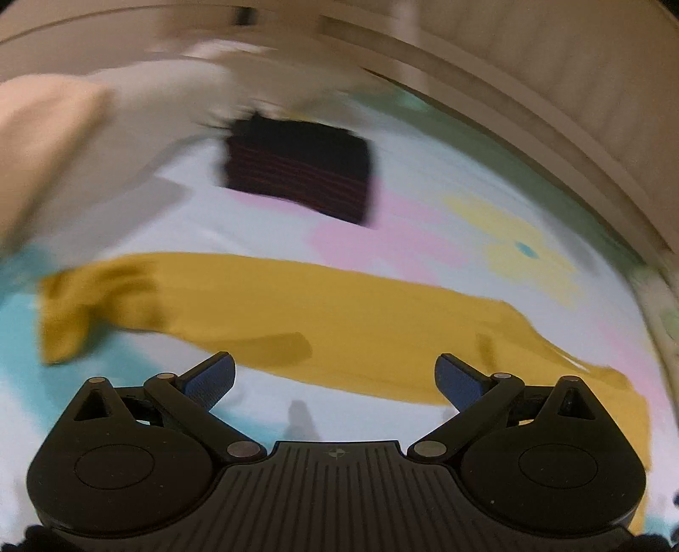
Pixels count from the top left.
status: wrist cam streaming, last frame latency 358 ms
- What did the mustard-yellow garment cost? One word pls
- Unknown
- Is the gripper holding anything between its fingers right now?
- No, they're open and empty.
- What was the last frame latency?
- 358 ms
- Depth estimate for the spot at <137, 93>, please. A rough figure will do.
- Approximately 10 inches.
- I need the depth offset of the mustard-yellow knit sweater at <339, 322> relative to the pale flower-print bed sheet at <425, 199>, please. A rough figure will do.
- Approximately -8 inches.
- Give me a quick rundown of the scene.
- A mustard-yellow garment is stretched out across a pale flower-print sheet, with a dark folded cloth behind it. Pale bedding is bunched up at the upper left, and a curved light-coloured frame runs along the back. The black gripper is open in the foreground.
